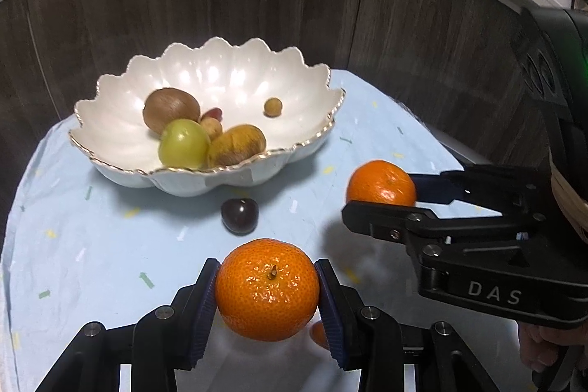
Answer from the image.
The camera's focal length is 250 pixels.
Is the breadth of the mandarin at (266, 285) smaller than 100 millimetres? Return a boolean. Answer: true
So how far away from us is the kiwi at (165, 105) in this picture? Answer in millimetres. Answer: Depth: 227 millimetres.
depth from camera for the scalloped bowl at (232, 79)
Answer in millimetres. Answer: I'd estimate 329 millimetres.
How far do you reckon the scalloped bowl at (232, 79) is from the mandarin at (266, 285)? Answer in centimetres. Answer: 31.8 centimetres or so.
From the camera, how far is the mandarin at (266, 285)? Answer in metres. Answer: I'd estimate 0.091 metres.
